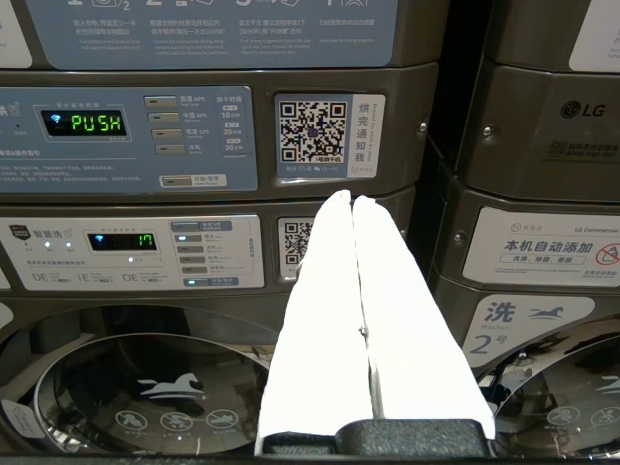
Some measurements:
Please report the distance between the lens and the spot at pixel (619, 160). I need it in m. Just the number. 0.410
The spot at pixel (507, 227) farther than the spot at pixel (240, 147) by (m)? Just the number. 0.068
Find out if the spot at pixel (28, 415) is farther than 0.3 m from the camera yes
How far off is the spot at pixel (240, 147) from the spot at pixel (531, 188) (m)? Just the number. 0.297
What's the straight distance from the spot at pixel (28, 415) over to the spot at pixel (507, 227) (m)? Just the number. 0.784
